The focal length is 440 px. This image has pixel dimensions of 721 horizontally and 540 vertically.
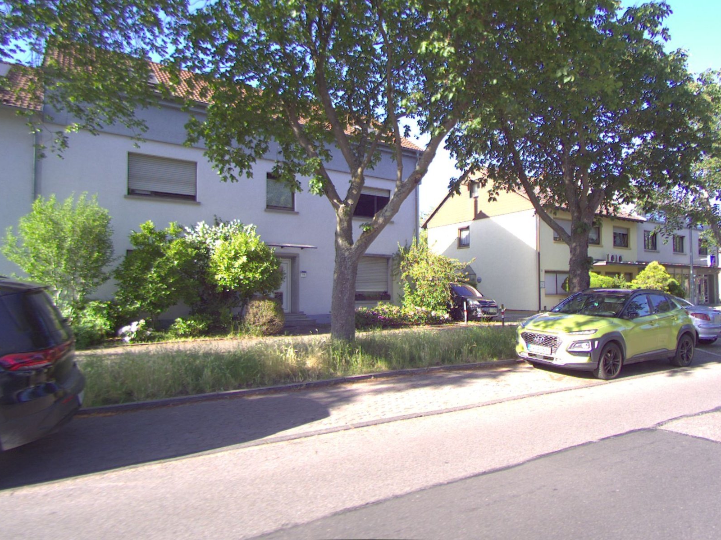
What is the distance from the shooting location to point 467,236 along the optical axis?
1140 inches

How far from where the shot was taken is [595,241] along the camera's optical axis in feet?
92.3

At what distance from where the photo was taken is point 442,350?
29.2 feet

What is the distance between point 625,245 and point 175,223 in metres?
29.2

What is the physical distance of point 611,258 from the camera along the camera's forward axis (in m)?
27.0

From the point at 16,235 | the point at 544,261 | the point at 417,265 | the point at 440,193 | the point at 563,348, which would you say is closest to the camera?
the point at 563,348

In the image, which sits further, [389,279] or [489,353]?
[389,279]

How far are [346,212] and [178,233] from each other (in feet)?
27.6

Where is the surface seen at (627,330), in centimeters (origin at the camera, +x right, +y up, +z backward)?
(503, -110, -822)

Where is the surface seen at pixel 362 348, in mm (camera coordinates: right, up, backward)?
(39, -1429, -8367)

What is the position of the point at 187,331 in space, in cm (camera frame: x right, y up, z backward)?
(-479, -163, -1239)

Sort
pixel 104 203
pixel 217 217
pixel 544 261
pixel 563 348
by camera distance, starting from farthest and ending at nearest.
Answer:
pixel 544 261
pixel 217 217
pixel 104 203
pixel 563 348

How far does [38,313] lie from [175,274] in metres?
8.76

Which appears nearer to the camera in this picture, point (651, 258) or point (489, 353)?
point (489, 353)

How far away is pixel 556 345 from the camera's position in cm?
786

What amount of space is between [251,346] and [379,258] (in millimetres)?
11667

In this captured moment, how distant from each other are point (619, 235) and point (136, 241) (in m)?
30.3

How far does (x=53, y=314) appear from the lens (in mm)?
4331

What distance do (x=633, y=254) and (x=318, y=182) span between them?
30.0 meters

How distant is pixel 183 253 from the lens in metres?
13.3

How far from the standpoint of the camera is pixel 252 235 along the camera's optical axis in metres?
13.3

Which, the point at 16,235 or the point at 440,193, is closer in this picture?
the point at 16,235

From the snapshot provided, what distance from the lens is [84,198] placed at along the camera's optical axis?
1339cm
